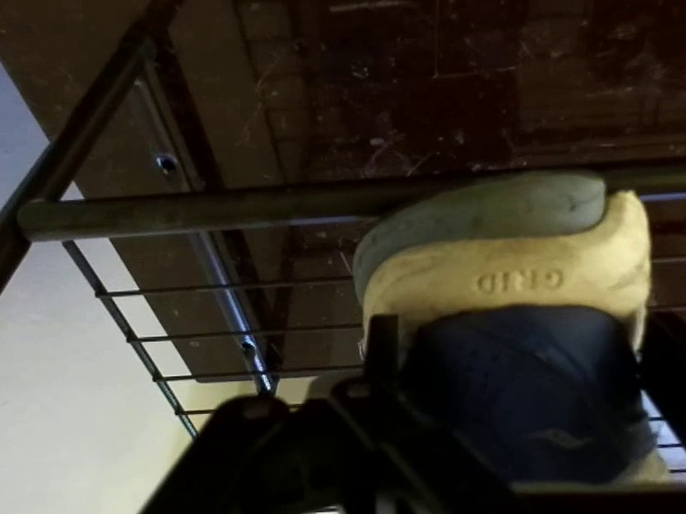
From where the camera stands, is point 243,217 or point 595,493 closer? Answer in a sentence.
I'd say point 595,493.
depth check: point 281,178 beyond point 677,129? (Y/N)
Y
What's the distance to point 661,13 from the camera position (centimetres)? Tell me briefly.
30.3 cm from the camera.
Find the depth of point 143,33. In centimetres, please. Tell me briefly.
Somewhere near 34.3 cm.
